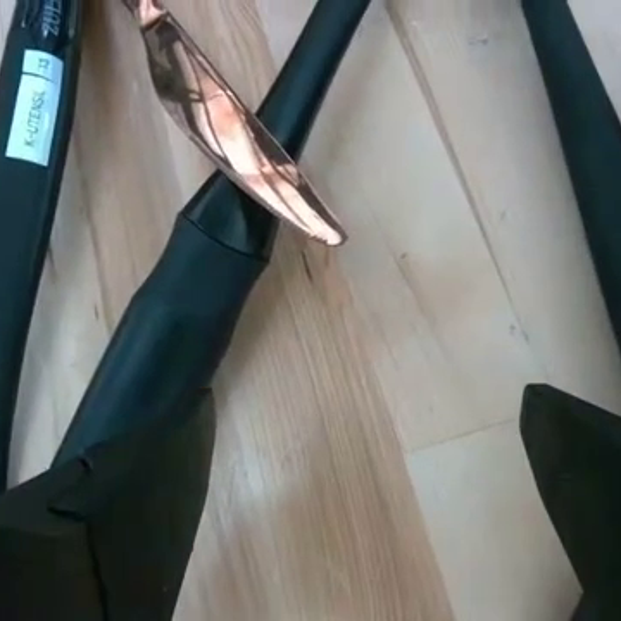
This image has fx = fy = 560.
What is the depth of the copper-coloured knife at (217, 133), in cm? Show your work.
Real size ≈ 1.8 cm
Endpoints: (201, 148), (248, 108)
Apparent size = √((248 - 201)² + (148 - 108)²) = 62 px
Distance = focal length × real size / apparent size = 560 × 1.8 / 62 = 16.3 cm
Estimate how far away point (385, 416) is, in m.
0.16
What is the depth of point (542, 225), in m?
0.17
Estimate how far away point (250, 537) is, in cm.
15.5
